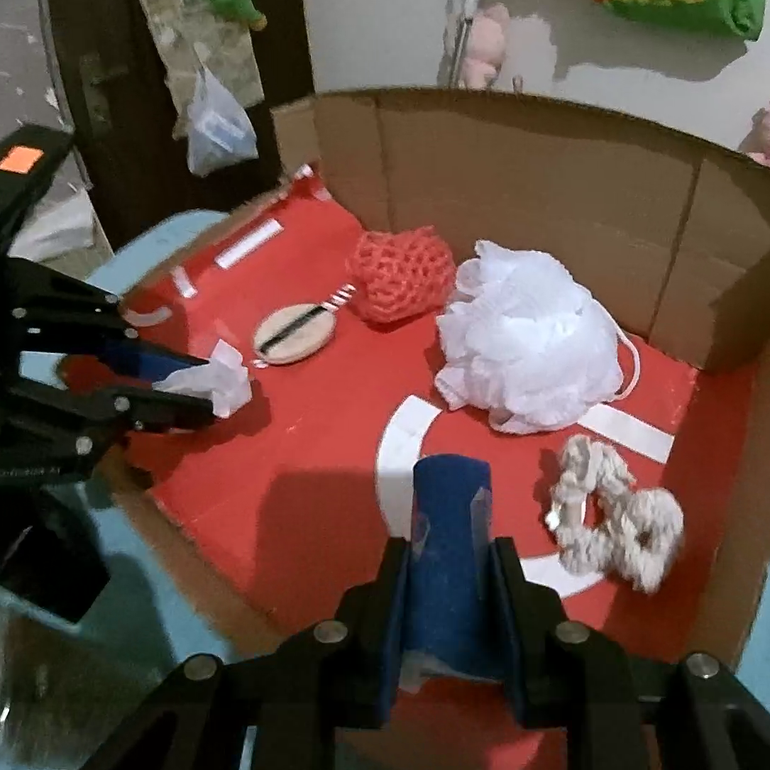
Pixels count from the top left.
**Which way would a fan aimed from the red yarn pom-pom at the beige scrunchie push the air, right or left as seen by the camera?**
right

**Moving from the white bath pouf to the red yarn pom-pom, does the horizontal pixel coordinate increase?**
no

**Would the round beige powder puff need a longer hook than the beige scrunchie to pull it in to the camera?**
yes

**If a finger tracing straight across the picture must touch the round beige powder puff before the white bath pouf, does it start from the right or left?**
left

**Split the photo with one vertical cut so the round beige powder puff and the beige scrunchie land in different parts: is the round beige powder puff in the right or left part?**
left

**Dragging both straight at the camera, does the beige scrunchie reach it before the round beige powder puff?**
yes

